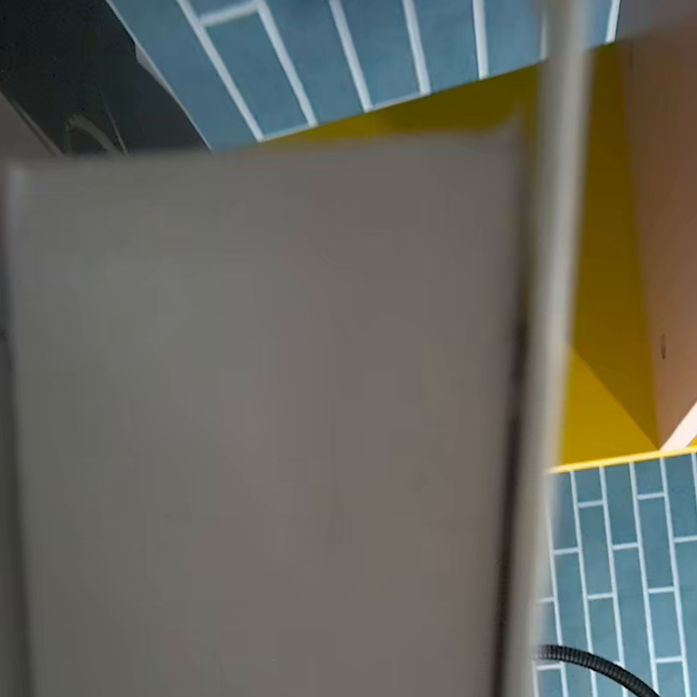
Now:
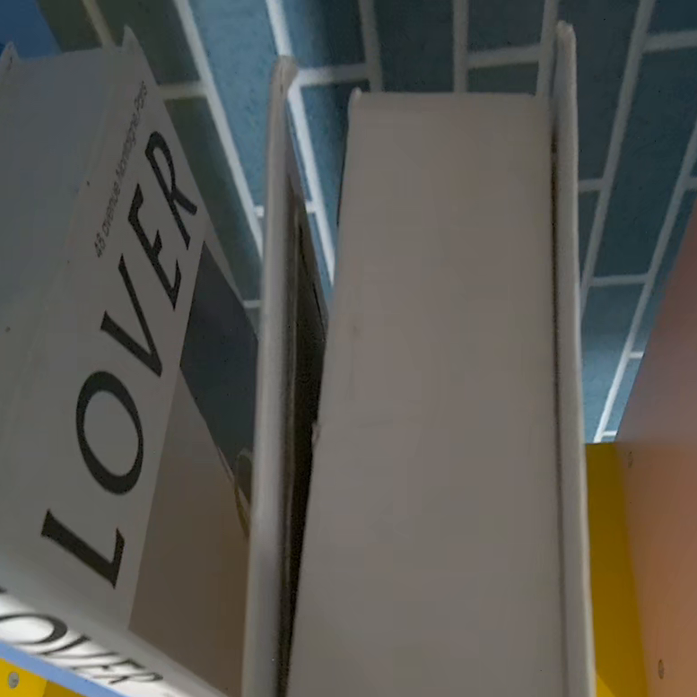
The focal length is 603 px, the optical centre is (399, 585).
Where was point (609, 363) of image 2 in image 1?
out of view
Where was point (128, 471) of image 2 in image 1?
out of view
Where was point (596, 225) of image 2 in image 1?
out of view
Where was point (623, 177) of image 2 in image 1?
out of view
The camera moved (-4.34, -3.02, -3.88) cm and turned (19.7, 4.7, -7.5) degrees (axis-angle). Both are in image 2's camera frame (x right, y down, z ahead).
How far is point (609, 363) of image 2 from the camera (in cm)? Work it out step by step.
In image 1: out of view, so can't triangulate
Depth ≈ 46.4 cm
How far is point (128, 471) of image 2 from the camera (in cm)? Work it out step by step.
In image 1: out of view, so can't triangulate
Depth ≈ 18.8 cm
